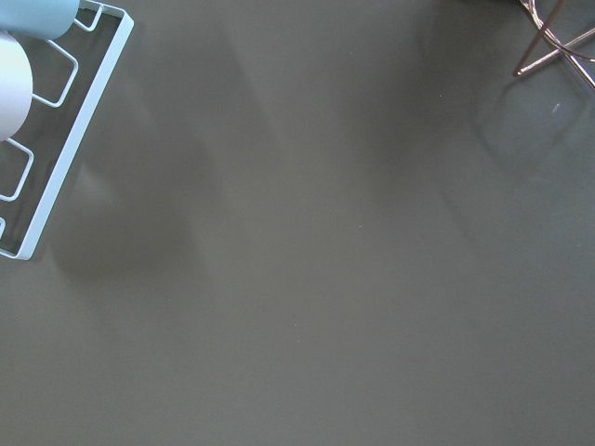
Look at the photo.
- I need to know: is pixel (30, 295) over 740 millimetres from the camera? Reply YES or NO.
- NO.
- the depth at pixel (548, 296)? Reply in plain English.
- Pixel (548, 296) is at a depth of 293 millimetres.
- What's the depth of pixel (205, 21) in this frame? Reply in plain English.
- The picture puts pixel (205, 21) at a depth of 368 millimetres.
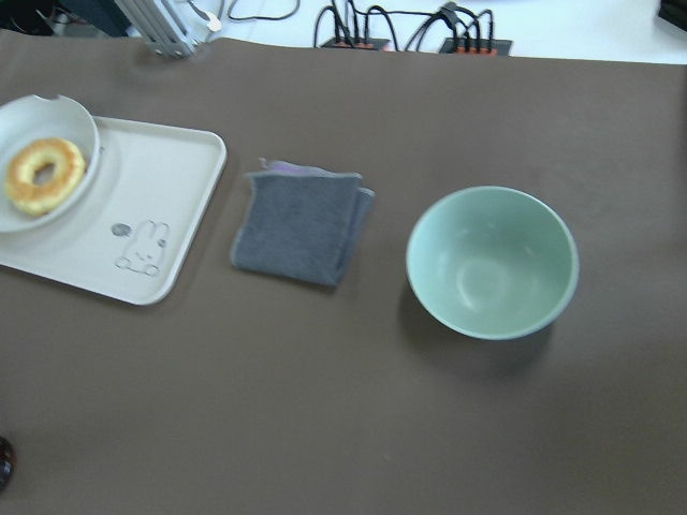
- I need to know: is pixel (245, 432) over 330 millimetres from the camera? Reply YES or NO.
- YES.
- the depth at pixel (63, 74)? Reply in plain English.
- Pixel (63, 74) is at a depth of 730 millimetres.
- What's the depth of pixel (410, 398) in this frame? Reply in plain English.
- The picture puts pixel (410, 398) at a depth of 436 millimetres.
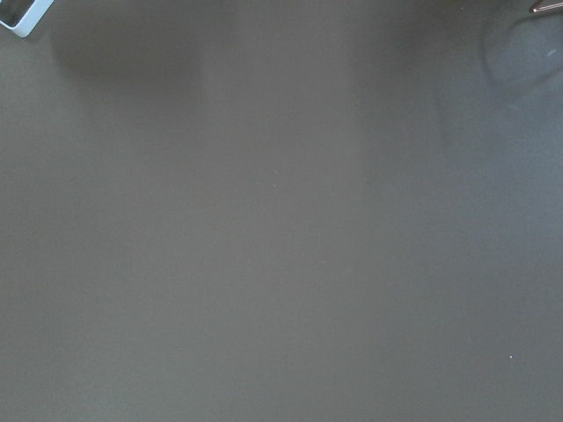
- I need to know: is pixel (497, 99) over 170 millimetres from the camera? Reply YES or NO.
- YES.
- the depth at pixel (310, 405)? Reply in plain English.
- Pixel (310, 405) is at a depth of 316 millimetres.
- What's the depth of pixel (530, 186) in this frame? Reply in plain English.
- The picture puts pixel (530, 186) at a depth of 328 millimetres.
